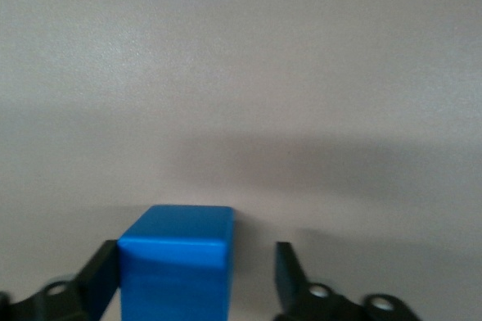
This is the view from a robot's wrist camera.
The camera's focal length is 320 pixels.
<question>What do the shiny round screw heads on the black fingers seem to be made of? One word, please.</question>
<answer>Metal</answer>
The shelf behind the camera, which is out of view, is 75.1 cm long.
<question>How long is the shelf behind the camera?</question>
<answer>75.1 cm</answer>
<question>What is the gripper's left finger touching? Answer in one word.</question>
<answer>Block</answer>
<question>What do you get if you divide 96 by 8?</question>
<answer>Dividing 96 by 8 gives 12.</answer>
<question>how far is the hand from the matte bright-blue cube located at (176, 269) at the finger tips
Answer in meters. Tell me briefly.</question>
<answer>Estimated at 0.029 metres.</answer>
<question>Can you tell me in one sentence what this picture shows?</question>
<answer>A bright blue block sits on a plain greyish surface between two black gripper fingers, with its side against the left one.</answer>
